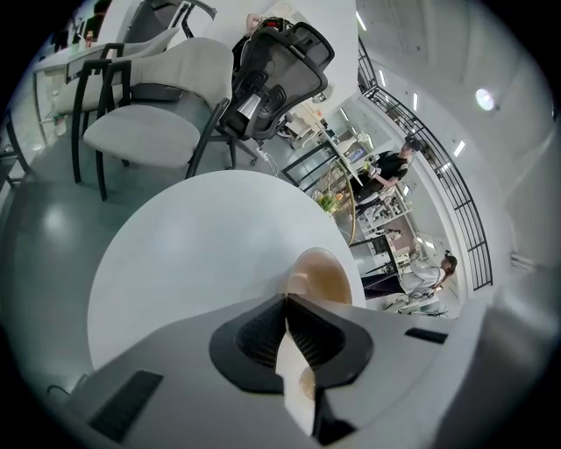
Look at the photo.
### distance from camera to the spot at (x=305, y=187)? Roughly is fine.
Approximately 198 centimeters.

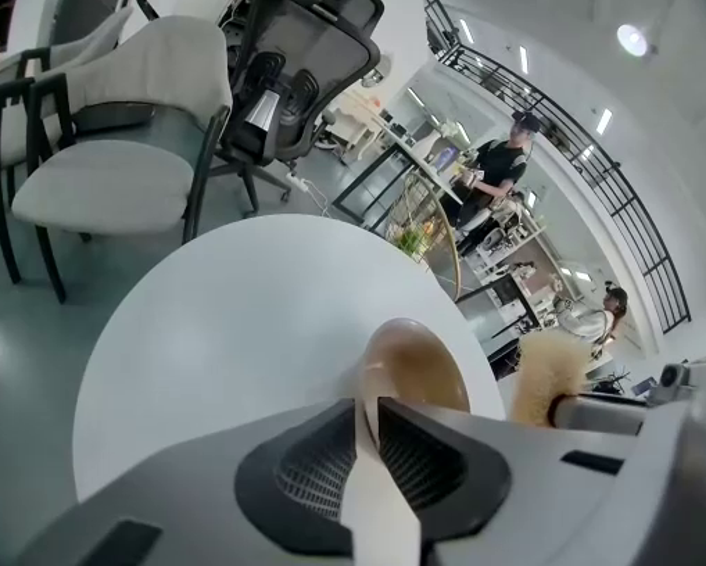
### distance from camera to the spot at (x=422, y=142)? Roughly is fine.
Approximately 113 centimeters.

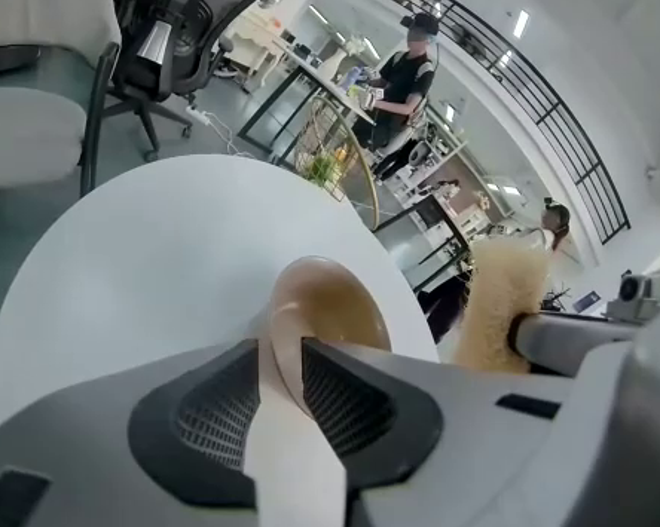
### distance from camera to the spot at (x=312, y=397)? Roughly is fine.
Approximately 11 centimeters.

